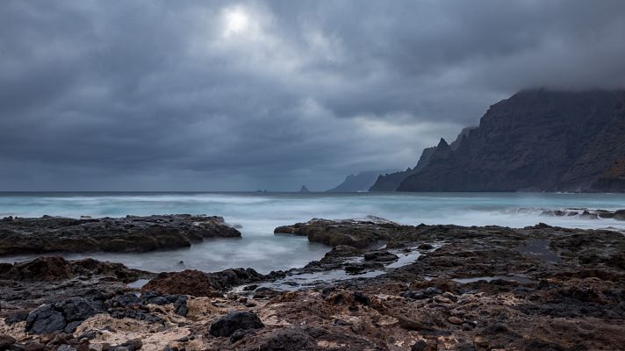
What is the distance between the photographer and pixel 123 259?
16062 mm

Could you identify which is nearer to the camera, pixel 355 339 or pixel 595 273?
pixel 355 339

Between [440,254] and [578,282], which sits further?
[440,254]

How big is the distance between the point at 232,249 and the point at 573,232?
1534 centimetres

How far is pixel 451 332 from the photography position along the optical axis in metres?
5.42

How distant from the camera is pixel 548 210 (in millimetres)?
37375

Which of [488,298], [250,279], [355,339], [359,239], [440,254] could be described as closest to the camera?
[355,339]

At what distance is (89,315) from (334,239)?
14.1 meters

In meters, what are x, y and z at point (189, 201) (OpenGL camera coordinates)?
(-21.90, -4.60, -73.94)

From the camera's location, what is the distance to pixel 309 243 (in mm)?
20656

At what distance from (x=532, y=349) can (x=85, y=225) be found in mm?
21016

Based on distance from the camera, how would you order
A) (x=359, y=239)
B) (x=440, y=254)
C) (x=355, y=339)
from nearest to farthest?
(x=355, y=339), (x=440, y=254), (x=359, y=239)

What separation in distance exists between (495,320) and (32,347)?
5835 mm

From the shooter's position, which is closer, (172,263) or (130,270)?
(130,270)

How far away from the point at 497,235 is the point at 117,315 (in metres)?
16.0

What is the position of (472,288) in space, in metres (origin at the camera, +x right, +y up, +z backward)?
(3.20, -2.25, -8.30)

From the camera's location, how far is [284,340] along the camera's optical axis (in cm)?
457

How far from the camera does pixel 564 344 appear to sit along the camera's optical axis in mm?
4621

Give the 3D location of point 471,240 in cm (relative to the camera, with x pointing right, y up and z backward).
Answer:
(634, -260, -1658)

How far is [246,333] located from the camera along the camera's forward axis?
4949 millimetres

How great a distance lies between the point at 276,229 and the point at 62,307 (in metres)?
20.8

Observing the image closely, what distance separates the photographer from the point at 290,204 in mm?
60938

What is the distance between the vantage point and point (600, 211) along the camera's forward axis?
34.3m
